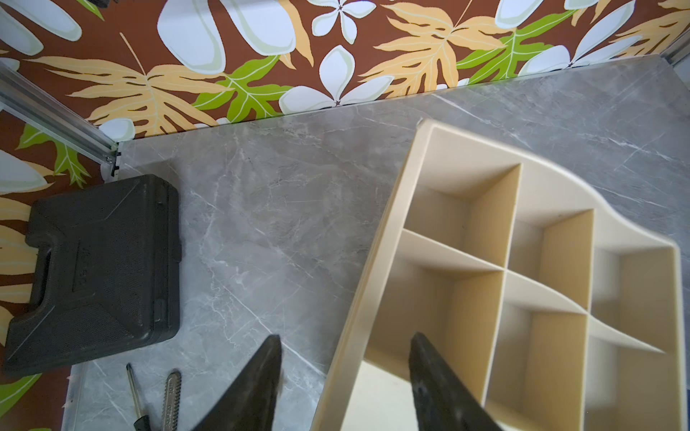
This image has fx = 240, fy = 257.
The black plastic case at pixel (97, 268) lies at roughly 329 millimetres from the camera.
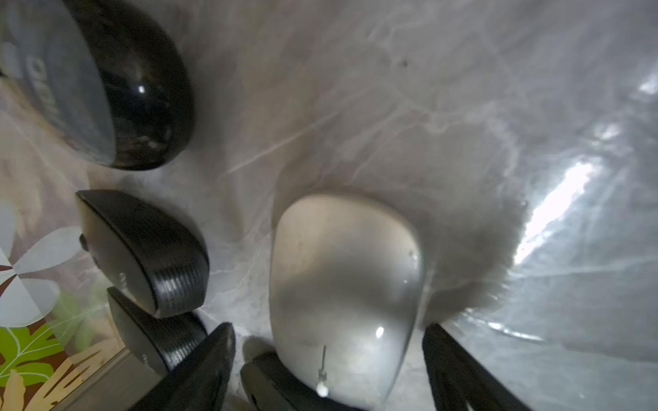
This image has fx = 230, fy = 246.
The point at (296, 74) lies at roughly 76 millimetres from the camera.
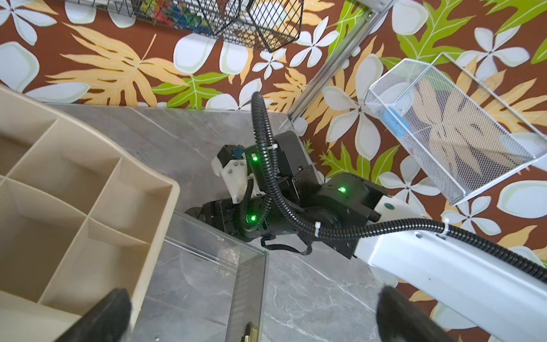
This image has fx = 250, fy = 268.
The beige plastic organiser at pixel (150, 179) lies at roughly 218 millimetres from the camera.
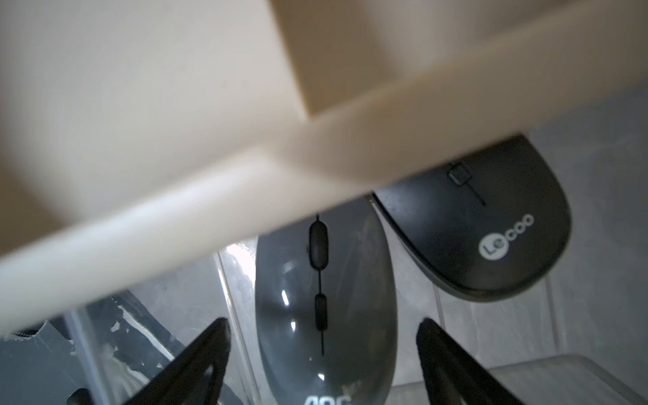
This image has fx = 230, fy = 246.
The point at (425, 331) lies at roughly 89 millimetres from the camera.
